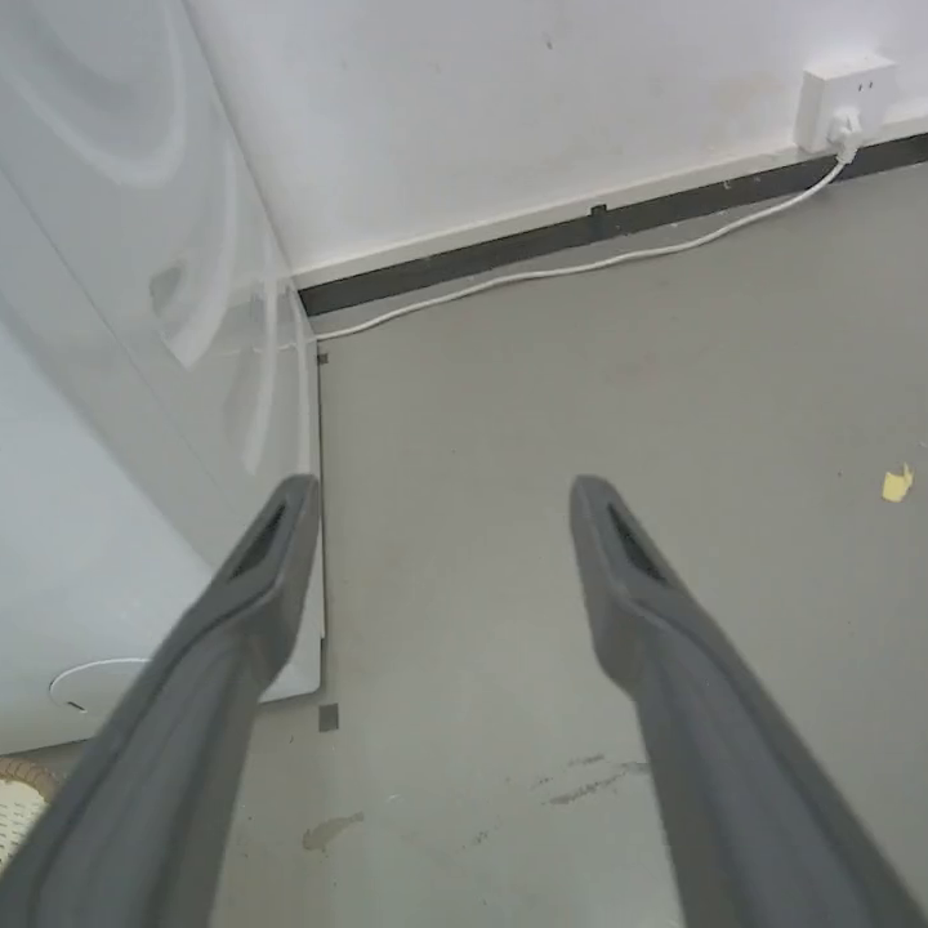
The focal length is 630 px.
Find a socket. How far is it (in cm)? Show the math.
Location: (851, 81)
Opposite edges: (799, 111), (896, 92)
Size in pixels = √((896 − 799)² + (111 − 92)²) = 99 px
Actual size ≈ 11.4 cm
Depth = focal length × actual size ÷ size in pixels = 630 × 11.4 ÷ 99 = 72.5 cm
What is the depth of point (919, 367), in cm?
60.1
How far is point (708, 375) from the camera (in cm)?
65.0
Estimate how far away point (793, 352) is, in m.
0.647
